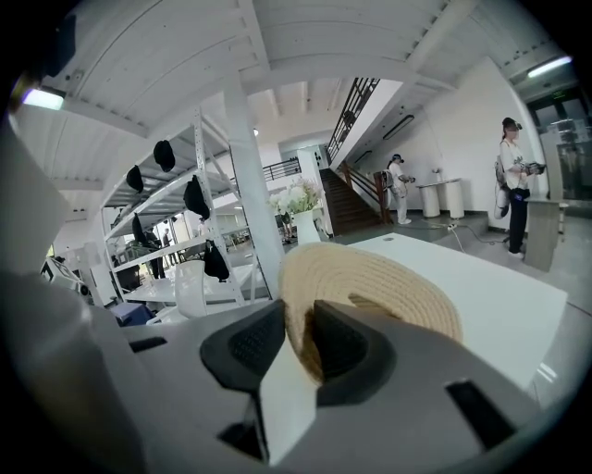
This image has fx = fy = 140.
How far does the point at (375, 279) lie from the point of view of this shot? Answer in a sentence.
I'd say 5.4 in.
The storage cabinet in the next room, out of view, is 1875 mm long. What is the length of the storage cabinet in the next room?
1875 mm
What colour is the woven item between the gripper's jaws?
It is a light tan or straw colour.
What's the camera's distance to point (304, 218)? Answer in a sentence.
It's roughly 19.4 in from the lens.
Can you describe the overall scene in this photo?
A gripper is at a woven object on a table in a bright, white-walled indoor space. Shelving with dark caps hanging from it stands on the left, and a staircase rises in the background. On the right, people stand holding equipment in their hands.
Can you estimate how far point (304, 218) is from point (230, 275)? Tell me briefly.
Close to 25.9 in.
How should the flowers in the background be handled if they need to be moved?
Lift them gently by their container and keep it upright so the blooms aren't crushed.
